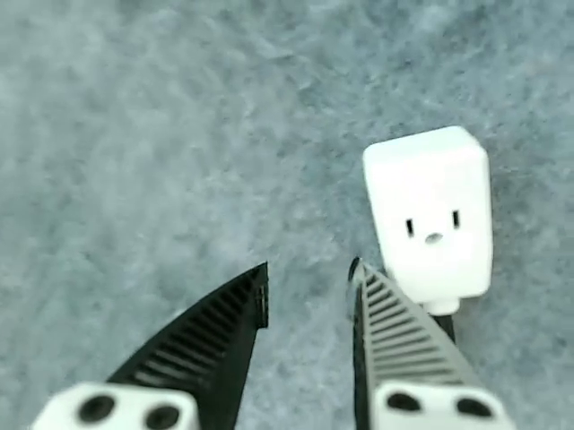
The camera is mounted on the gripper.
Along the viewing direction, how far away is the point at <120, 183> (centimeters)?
14.0 cm
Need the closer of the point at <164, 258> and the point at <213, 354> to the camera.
the point at <213, 354>
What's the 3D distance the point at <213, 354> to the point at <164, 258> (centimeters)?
6.6 cm
